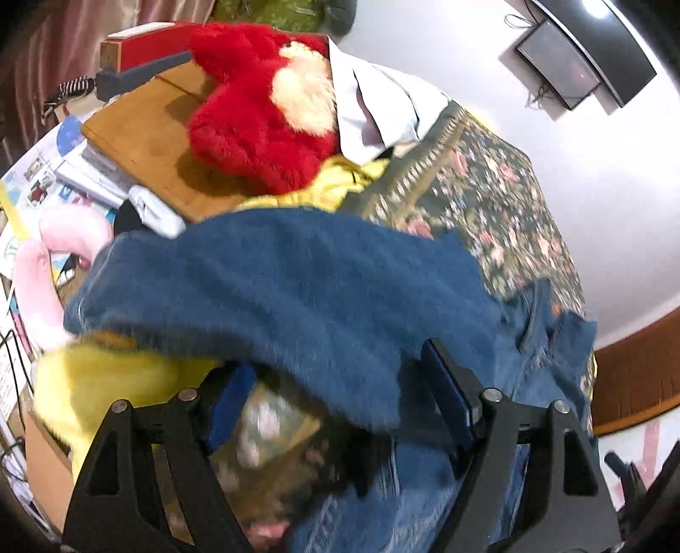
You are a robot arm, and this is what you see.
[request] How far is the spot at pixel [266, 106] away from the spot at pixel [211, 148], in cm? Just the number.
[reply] 7.4
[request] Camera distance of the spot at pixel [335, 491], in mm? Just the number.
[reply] 110
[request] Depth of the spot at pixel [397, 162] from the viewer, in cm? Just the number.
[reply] 32.2
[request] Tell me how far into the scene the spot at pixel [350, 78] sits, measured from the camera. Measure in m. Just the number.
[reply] 0.302
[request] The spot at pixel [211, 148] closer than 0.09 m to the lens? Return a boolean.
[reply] False
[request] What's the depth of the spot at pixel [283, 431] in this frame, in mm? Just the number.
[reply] 107
